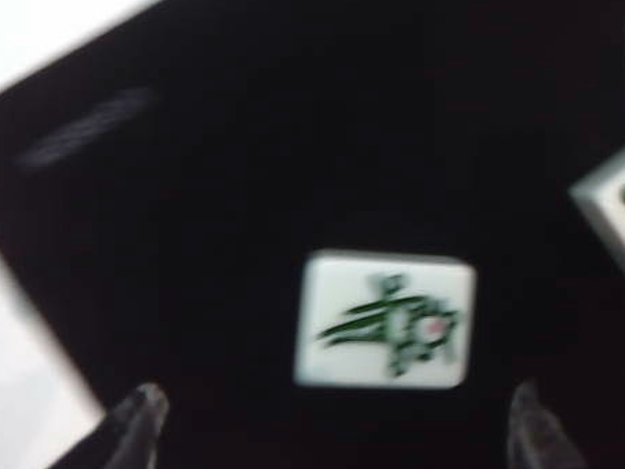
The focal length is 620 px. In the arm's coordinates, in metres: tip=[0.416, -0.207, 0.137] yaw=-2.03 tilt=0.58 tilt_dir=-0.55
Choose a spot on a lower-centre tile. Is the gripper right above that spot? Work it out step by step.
Lower-centre tile: pixel (384, 317)
Going straight down, the gripper lands at: (339, 329)
Offset right in the picture ≈ 0.012 m
Offset up in the picture ≈ 0.004 m
Picture right, in the arm's axes = (cos(yaw), sin(yaw)) = (cos(-2.03), sin(-2.03)) = (-0.443, -0.896)
Picture up, in the arm's axes = (-sin(yaw), cos(yaw)) = (0.896, -0.443)
Move = offset right × picture right + offset up × picture up = 0.012 × (-0.443, -0.896) + 0.004 × (0.896, -0.443) = (-0.002, -0.013) m
Goal = tip + move = (0.416, -0.207) + (-0.002, -0.013) = (0.414, -0.220) m
Distance to move = √((-0.002)² + (-0.013)²) = 0.013 m
Lined up (within 0.02 m)? 0.013 < 0.02, so yes
